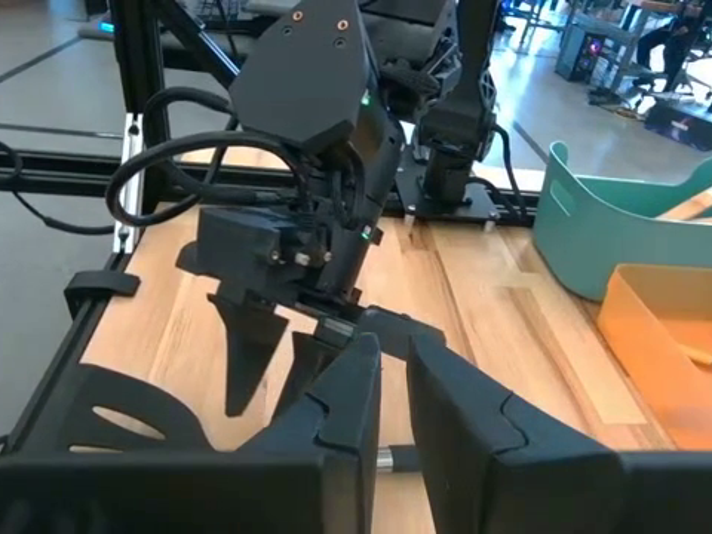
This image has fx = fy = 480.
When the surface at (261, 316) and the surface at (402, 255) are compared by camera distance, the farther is the surface at (402, 255).
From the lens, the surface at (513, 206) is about 65 cm away.
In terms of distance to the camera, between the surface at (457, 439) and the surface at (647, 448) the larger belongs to the surface at (647, 448).
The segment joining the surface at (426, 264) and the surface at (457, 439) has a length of 48 cm.
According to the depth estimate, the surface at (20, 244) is 176 cm from the camera.
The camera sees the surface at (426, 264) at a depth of 55 cm.
